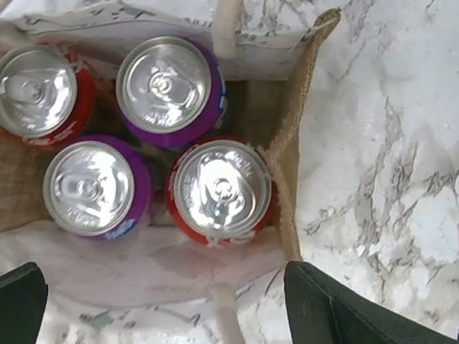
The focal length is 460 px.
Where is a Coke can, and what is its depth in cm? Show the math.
Position in the image: (220, 186)
Edges: (220, 139), (220, 245)
Size in pixels = 245 − 139 = 106 px
Physical size ≈ 6.0 cm
Distance from the camera = focal length × physical size / size in pixels = 460 × 6.0 / 106 = 26.0 cm
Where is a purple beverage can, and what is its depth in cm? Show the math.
Position in the image: (170, 80)
Edges: (153, 38), (188, 143)
Size in pixels = √((188 − 153)² + (143 − 38)²) = 111 px
Physical size ≈ 6.2 cm
Distance from the camera = focal length × physical size / size in pixels = 460 × 6.2 / 111 = 25.7 cm
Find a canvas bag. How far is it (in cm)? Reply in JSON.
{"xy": [175, 282], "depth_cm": 29.0}
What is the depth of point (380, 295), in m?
0.36
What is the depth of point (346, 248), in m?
0.36
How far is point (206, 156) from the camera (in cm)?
25.8
